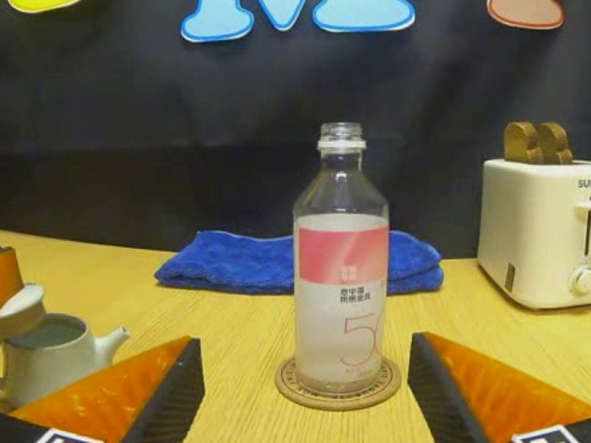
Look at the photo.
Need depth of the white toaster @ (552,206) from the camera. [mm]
Roughly 357 mm
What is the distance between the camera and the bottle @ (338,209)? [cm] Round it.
Roughly 25 cm
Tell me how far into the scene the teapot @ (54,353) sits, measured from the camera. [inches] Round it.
Roughly 7 in
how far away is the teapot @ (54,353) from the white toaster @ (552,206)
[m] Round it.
Roughly 0.42 m
